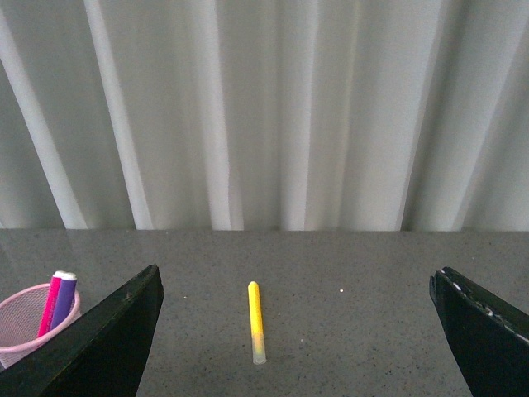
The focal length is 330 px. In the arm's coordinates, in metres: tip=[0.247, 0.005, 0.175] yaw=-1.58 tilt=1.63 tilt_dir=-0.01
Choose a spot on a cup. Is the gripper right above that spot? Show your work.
Cup: at (33, 311)
Where the gripper would land: below the image
Gap right in the image ≈ -0.288 m
Gap up in the image ≈ 0.202 m
Image right, in the arm's axes = (cos(yaw), sin(yaw)) = (cos(-1.58), sin(-1.58)) = (-0.009, -1.000)
Image up, in the arm's axes = (-sin(yaw), cos(yaw)) = (1.000, -0.009)
Move = gap right · image right + gap up · image up = -0.288 · (-0.009, -1.000) + 0.202 · (1.000, -0.009) = (0.205, 0.286) m
Goal = tip + move = (0.247, 0.005) + (0.205, 0.286) = (0.452, 0.291) m
Length of the move = √(0.205² + 0.286²) = 0.352 m
Lined up (within 0.02 m)? 0.352 ≥ 0.02, so no
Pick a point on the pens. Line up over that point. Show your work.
Pens: at (59, 298)
Where the gripper would land: below the image
Gap right in the image ≈ -0.243 m
Gap up in the image ≈ 0.193 m
Image right, in the arm's axes = (cos(yaw), sin(yaw)) = (cos(-1.58), sin(-1.58)) = (-0.009, -1.000)
Image up, in the arm's axes = (-sin(yaw), cos(yaw)) = (1.000, -0.009)
Move = gap right · image right + gap up · image up = -0.243 · (-0.009, -1.000) + 0.193 · (1.000, -0.009) = (0.195, 0.241) m
Goal = tip + move = (0.247, 0.005) + (0.195, 0.241) = (0.442, 0.246) m
Length of the move = √(0.195² + 0.241²) = 0.310 m
Lined up before moving (within 0.02 m)? 0.310 ≥ 0.02, so no
